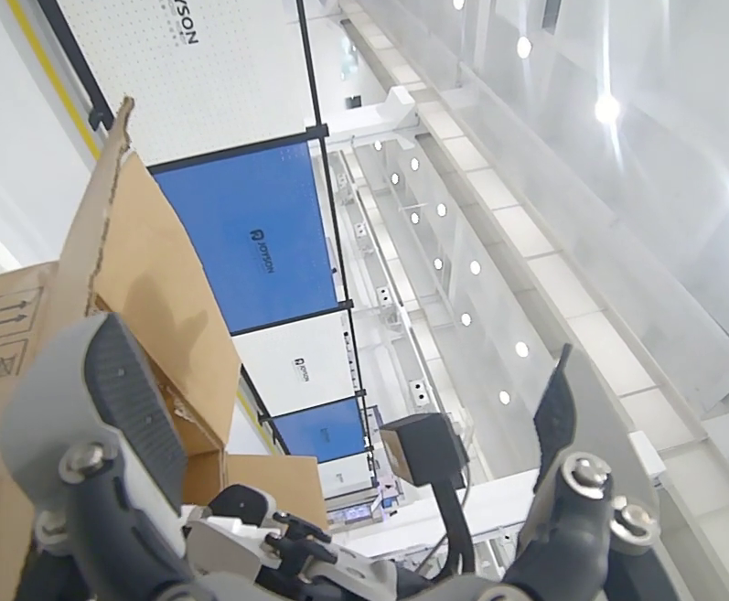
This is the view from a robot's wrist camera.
Q: Guess how far the spot at pixel (262, 174) is from the lens. Measure in metres. Leave out the unit.
A: 2.53
Q: What's the distance to the spot at pixel (0, 477) from the camera position, in metres? Leave out the unit.
A: 0.17
Q: Tell me the distance between the camera and the spot at pixel (259, 225). Measure in metres. Leave out the unit.
A: 2.77
Q: Where along the depth axis is the spot at pixel (375, 509), counting from the camera, in metres? Leave out the unit.
A: 6.10
Q: Checking: how far is the spot at pixel (29, 47) from my camera right now, in metres? Leave out the unit.
A: 1.71
Q: closer one? the spot at pixel (36, 46) / the spot at pixel (616, 273)
A: spot at pixel (36, 46)
Q: What's the as-the-crow-flies distance from the spot at pixel (0, 477) to the spot at pixel (262, 174), in metres? Leave out the unit.
A: 2.53
Q: I'd like to know the distance between the spot at pixel (616, 273) and the spot at pixel (29, 47). Measure in metres. Leave out the unit.
A: 5.87
